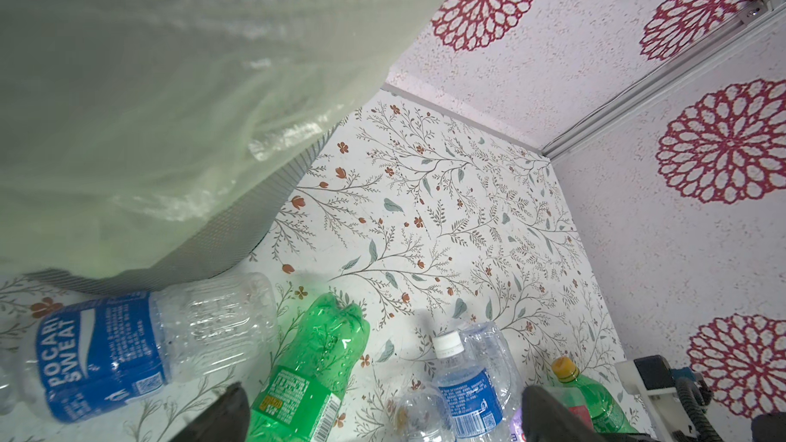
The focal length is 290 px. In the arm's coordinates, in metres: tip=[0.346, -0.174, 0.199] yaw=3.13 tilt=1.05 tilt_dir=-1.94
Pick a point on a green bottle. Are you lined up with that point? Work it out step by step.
Green bottle: at (297, 404)
Spot straight below the gripper: (291, 400)
Offset right in the picture ~ 0.005 m
Offset up in the picture ~ -0.002 m
Picture right, in the arm's axes = (cos(yaw), sin(yaw)) = (cos(3.13), sin(3.13)) = (-1.000, 0.012)
Picture up, in the arm's axes = (-sin(yaw), cos(yaw)) = (-0.012, -1.000)
Move = offset right * picture right + offset up * picture up = 0.005 * (-1.000, 0.012) + (-0.002) * (-0.012, -1.000) = (-0.005, 0.002) m
Goal = tip + move = (0.346, -0.174) + (-0.005, 0.002) = (0.341, -0.172) m
Distance to move = sqrt((-0.005)**2 + 0.002**2) = 0.005 m
Lined up (within 0.02 m)? 0.005 < 0.02, so yes
